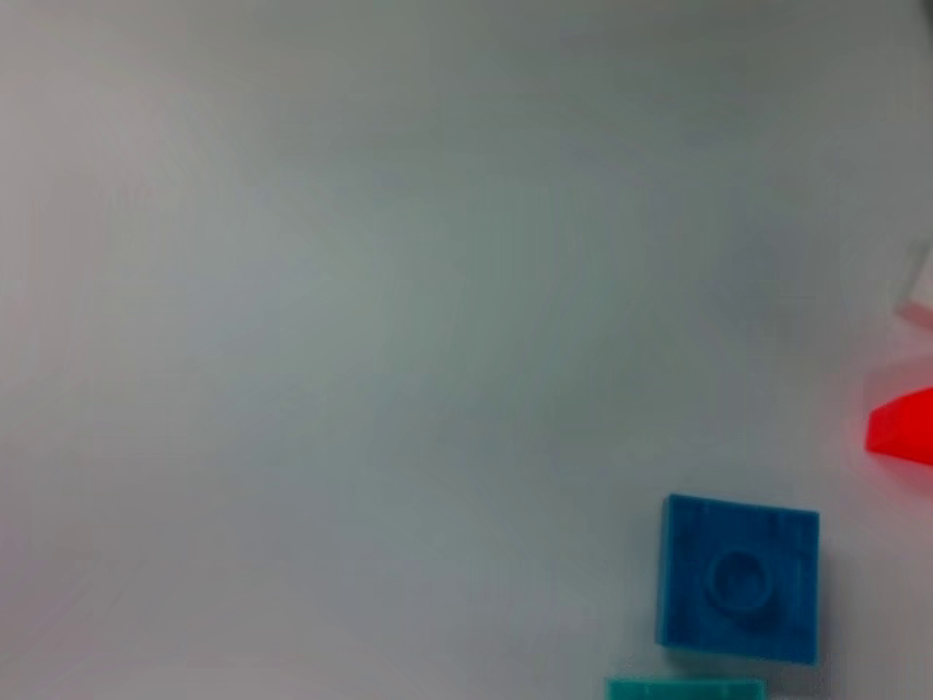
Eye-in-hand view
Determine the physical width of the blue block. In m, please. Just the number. 0.034
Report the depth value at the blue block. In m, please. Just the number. 0.194
